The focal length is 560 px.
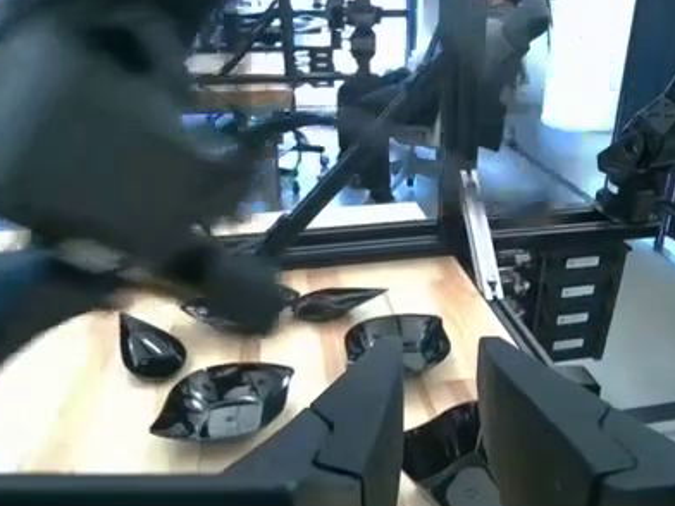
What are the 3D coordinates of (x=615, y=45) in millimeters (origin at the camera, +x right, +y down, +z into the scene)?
(1452, -1084, 2795)

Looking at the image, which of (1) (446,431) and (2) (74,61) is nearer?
(2) (74,61)

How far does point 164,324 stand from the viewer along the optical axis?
22.09 inches

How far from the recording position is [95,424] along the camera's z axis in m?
0.44

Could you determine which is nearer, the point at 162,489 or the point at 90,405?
the point at 162,489

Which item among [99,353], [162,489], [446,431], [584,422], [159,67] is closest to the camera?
[162,489]

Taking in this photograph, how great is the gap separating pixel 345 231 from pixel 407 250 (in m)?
0.09

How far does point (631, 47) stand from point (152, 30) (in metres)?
3.05

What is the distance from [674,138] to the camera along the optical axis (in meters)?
0.62

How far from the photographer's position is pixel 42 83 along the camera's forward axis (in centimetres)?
16.2

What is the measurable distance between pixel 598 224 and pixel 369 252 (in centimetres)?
30.1

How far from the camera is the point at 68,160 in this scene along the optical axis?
16.4 cm

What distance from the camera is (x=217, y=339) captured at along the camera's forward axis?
20.92 inches

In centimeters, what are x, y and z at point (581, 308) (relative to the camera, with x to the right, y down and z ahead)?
(32.7, 7.5, 71.5)

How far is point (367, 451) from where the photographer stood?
62 mm

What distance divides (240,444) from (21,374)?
22.2 cm

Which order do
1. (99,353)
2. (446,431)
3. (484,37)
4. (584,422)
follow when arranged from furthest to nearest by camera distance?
(484,37)
(99,353)
(446,431)
(584,422)

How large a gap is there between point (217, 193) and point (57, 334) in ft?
1.54

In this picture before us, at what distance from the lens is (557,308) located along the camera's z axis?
71.2cm

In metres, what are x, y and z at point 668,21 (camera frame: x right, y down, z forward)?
(1.499, -1.050, 2.396)

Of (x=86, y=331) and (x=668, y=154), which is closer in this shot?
(x=86, y=331)

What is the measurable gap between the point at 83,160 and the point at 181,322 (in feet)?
1.37

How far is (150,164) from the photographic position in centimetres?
15.9
